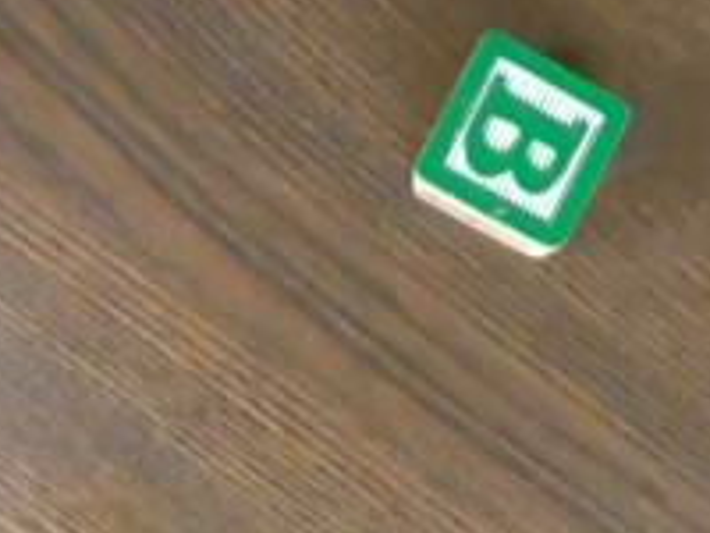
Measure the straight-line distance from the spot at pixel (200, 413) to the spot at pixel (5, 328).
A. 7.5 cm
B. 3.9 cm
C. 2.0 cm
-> B
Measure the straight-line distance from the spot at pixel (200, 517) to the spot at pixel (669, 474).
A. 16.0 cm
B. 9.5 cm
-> B
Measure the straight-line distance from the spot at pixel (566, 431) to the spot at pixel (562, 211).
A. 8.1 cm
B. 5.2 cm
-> B
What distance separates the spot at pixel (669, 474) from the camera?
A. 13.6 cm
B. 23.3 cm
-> B
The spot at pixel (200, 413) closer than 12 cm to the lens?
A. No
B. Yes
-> A
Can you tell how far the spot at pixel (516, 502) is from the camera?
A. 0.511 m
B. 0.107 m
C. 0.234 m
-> C
